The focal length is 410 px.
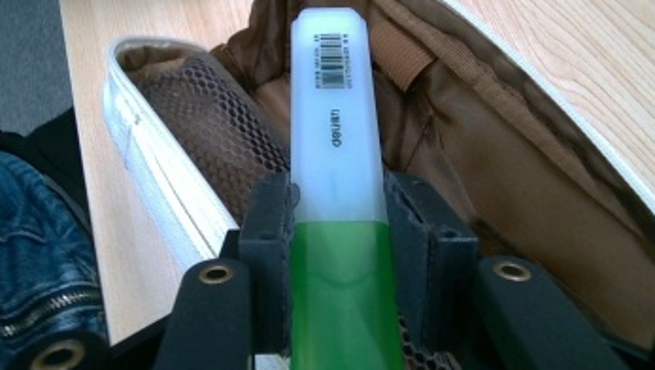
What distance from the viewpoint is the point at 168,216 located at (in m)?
0.136

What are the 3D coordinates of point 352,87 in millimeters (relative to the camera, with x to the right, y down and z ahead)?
(7, -28, 116)

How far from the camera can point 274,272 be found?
72mm

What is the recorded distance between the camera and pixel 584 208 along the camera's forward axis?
0.123 meters

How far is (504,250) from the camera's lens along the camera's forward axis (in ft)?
0.510

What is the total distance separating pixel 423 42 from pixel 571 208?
2.75 inches

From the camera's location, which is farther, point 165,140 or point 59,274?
point 59,274

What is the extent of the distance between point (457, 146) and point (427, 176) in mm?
25

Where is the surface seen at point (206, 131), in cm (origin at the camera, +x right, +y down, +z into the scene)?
(-4.8, -2.1, 16.1)

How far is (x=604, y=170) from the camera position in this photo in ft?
0.361

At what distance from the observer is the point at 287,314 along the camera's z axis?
76 millimetres

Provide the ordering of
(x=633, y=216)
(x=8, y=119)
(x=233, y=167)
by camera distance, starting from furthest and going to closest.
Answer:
(x=8, y=119)
(x=233, y=167)
(x=633, y=216)

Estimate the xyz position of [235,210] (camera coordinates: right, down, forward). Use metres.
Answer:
(-0.034, 0.009, 0.149)

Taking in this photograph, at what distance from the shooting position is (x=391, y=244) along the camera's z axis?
88 millimetres

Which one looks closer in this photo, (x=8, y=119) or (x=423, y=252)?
(x=423, y=252)

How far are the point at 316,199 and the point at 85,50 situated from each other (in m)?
0.251

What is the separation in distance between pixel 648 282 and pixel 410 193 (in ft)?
0.255

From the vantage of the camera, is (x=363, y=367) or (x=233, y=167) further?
(x=233, y=167)

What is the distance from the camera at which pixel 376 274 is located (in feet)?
0.270

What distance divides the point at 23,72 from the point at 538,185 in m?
1.286

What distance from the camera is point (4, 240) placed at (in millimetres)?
226

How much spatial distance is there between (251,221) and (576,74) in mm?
240

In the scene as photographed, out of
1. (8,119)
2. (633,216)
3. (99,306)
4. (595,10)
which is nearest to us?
(633,216)
